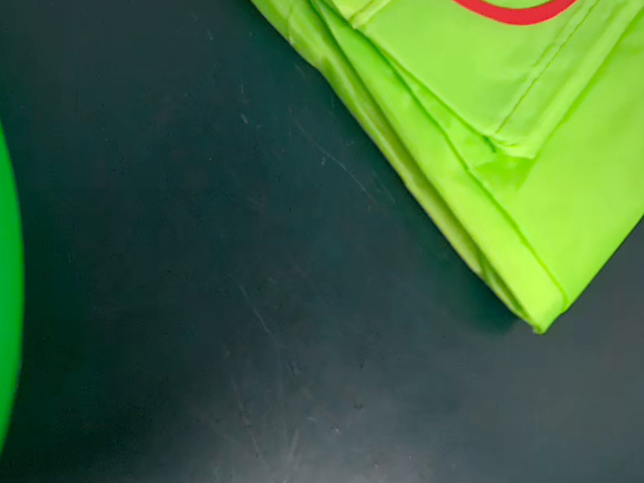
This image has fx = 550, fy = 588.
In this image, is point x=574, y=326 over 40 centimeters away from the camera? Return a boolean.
False
